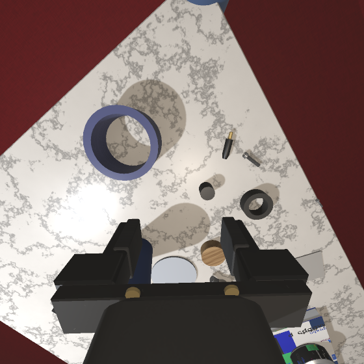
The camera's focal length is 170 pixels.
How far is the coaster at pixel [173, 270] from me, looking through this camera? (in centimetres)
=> 34.5 cm.
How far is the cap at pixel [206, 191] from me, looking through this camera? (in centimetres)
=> 26.9 cm.
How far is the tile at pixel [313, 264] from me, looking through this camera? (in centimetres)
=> 34.7 cm.
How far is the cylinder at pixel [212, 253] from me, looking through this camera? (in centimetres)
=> 31.2 cm.
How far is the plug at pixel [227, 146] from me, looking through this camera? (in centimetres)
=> 26.0 cm.
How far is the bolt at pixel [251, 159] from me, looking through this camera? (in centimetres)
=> 27.1 cm.
